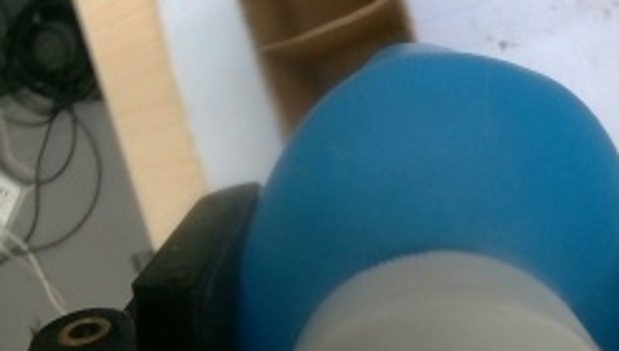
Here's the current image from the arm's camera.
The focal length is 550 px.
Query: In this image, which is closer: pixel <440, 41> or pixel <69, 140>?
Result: Pixel <440, 41>
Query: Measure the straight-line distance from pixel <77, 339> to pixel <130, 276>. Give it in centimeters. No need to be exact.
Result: 150 cm
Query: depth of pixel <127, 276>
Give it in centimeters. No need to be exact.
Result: 148 cm
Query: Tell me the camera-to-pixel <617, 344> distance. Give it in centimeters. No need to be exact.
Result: 7 cm
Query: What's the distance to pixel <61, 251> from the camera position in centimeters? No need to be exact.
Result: 152 cm
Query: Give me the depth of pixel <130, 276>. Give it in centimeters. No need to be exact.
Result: 148 cm
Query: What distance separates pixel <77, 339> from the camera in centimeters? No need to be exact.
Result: 7 cm
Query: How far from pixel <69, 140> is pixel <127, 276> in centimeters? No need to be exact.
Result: 38 cm
